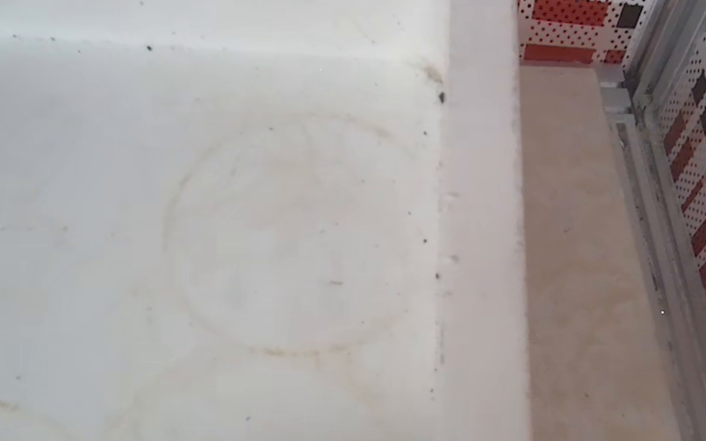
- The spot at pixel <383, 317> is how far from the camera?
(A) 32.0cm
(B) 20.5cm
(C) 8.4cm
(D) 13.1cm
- D
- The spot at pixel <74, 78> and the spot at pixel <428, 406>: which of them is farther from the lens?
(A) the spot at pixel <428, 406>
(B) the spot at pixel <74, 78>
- B
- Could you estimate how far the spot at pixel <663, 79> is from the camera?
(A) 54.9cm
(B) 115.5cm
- A
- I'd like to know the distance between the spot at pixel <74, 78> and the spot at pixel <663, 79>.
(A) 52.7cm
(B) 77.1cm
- A
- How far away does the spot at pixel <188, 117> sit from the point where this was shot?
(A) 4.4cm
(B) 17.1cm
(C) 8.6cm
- B
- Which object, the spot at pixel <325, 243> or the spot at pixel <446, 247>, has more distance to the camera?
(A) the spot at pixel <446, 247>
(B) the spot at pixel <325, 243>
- B
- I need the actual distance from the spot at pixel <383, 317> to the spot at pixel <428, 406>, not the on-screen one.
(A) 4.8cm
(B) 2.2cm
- B
